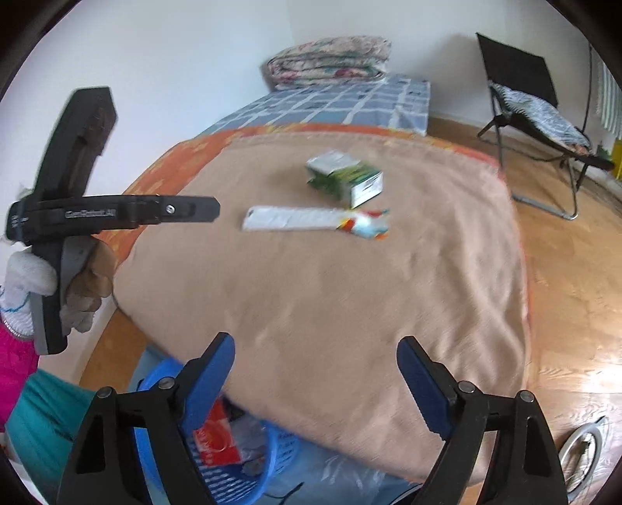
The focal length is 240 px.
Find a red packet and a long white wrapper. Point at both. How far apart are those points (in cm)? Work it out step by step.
Red packet: at (216, 439), depth ≈ 34.7 cm
Long white wrapper: at (307, 220), depth ≈ 31.9 cm
Offset in the image plane ≈ 42.9 cm
Depth offset = 34.7 − 31.9 = 2.8 cm
Total distance = √(offset in the image plane² + depth offset²) = √(42.9² + 2.8²) = 43.0 cm
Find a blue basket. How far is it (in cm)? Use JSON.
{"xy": [257, 455], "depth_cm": 38.3}
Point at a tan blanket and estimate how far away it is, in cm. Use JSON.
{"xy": [331, 291], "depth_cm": 26.3}
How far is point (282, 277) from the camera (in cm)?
28.4
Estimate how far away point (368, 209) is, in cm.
32.6
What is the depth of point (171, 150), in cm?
79.8
